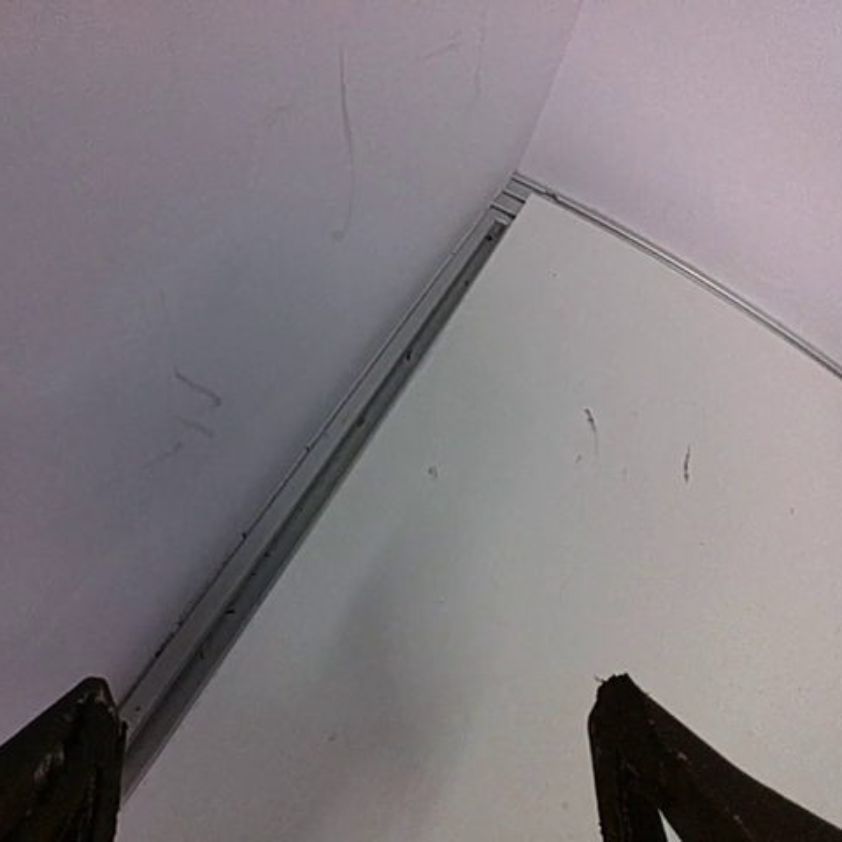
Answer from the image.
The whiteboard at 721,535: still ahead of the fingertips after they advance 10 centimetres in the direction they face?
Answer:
Yes.
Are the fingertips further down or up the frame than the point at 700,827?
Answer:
Up.
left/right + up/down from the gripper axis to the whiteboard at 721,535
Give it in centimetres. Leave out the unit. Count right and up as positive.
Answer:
(+18.7, -8.8)
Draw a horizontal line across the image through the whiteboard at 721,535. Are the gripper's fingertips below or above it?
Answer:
Below.
